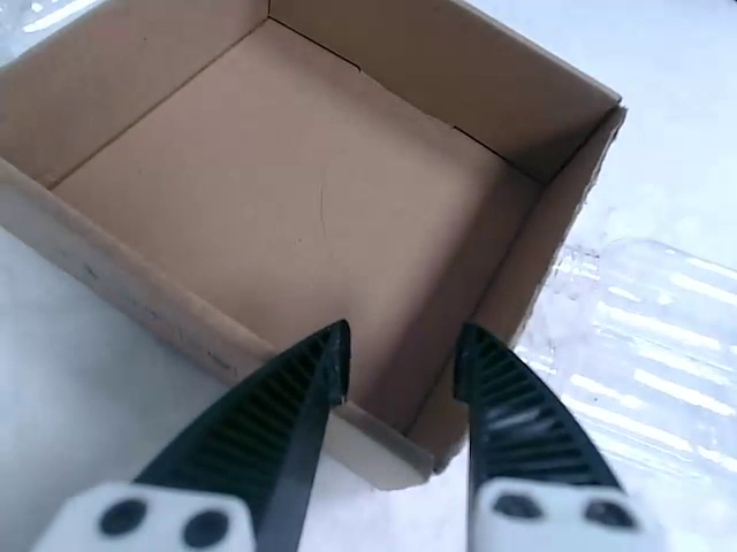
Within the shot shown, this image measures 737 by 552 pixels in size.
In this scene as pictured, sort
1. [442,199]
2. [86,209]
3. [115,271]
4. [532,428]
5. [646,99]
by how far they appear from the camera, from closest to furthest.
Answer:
[532,428], [115,271], [86,209], [442,199], [646,99]

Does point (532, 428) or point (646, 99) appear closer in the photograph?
point (532, 428)

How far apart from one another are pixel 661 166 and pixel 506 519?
254 millimetres

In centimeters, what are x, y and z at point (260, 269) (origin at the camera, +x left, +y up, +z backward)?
(4.5, 0.3, -19.3)

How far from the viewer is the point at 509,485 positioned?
0.079m

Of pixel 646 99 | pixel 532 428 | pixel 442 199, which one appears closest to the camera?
pixel 532 428

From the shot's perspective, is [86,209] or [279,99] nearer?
[86,209]

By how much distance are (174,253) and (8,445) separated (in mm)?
77

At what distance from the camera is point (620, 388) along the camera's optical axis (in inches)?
7.99

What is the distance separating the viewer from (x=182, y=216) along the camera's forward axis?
19.6cm

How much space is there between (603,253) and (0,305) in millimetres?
234

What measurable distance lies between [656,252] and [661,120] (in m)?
0.094

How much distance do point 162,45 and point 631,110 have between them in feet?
0.783

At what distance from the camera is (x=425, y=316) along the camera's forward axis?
19.8 centimetres

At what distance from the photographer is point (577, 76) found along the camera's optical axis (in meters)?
0.196

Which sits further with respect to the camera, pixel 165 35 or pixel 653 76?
pixel 653 76

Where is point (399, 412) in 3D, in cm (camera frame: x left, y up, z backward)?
(-0.6, -4.7, -17.8)

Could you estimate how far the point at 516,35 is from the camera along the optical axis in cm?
19.8

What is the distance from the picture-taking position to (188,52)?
216 mm

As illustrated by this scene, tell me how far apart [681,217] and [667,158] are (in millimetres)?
39

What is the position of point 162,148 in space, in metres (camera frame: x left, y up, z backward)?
(0.087, 0.051, -0.208)

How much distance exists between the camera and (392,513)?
0.164 m

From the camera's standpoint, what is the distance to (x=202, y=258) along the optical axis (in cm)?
19.0
